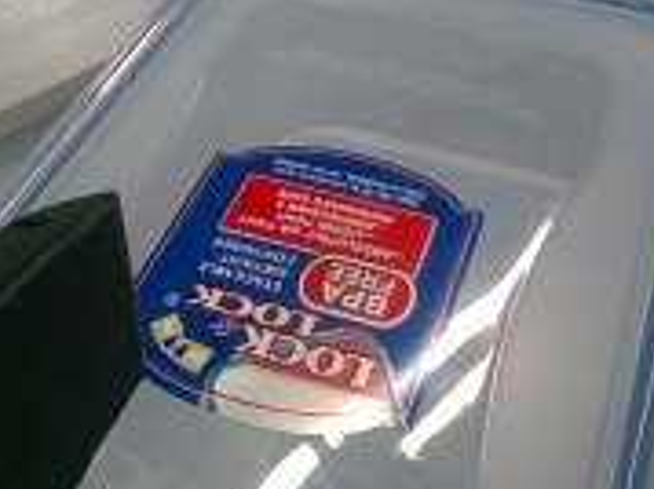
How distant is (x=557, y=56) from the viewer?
0.530 ft

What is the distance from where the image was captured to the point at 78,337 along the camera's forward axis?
8.7 centimetres

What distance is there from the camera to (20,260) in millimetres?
81

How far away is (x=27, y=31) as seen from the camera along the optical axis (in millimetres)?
271

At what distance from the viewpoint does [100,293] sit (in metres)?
0.091

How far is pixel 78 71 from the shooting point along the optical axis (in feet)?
0.839

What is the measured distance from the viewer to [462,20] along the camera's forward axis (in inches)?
6.71

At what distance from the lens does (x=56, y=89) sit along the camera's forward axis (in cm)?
25.4
